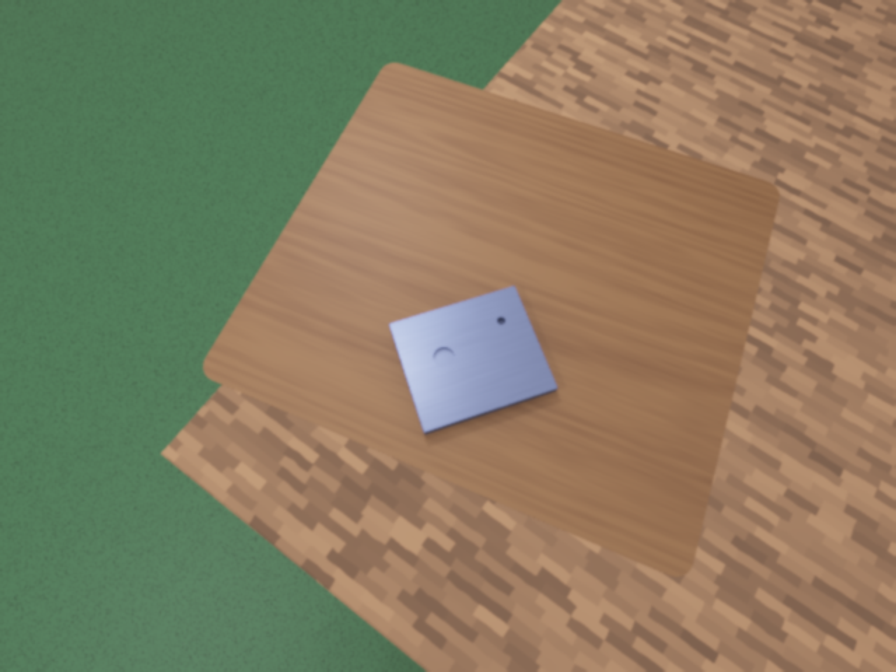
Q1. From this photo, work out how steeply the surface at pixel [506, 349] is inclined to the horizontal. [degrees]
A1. 0°

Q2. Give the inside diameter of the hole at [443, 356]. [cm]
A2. 1.9cm

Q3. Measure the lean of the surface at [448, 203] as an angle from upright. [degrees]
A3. 90°

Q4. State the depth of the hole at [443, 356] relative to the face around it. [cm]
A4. 0.3cm

